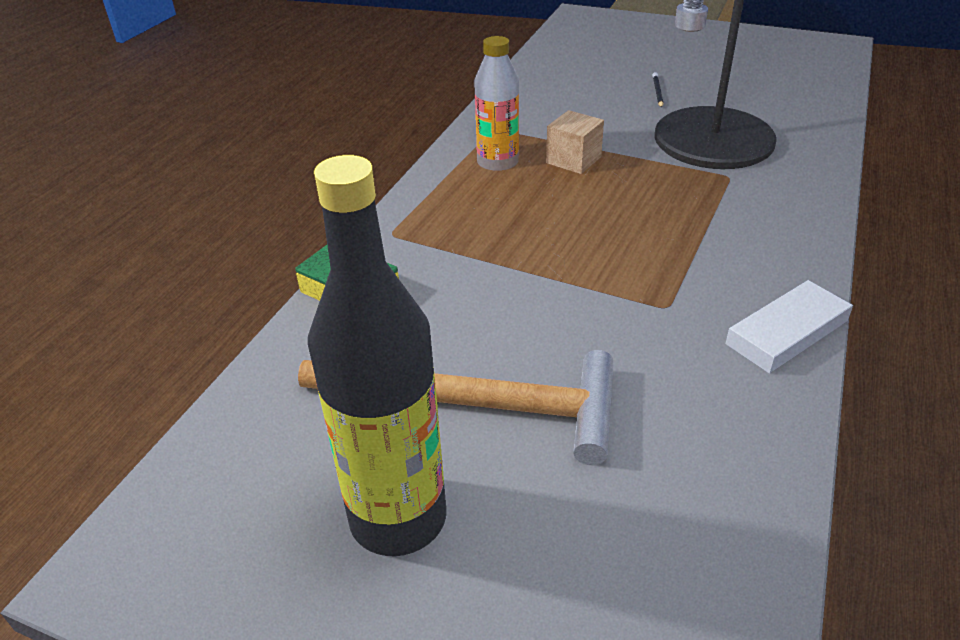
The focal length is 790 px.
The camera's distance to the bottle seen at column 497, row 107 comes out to 948 mm.
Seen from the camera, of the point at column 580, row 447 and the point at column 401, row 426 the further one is the point at column 580, row 447.
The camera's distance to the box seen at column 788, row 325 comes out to 734 mm.
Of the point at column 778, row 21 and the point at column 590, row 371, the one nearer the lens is the point at column 590, row 371.
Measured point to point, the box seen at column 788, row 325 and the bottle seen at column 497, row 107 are 428 mm apart.
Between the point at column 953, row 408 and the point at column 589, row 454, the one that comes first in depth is the point at column 589, row 454.
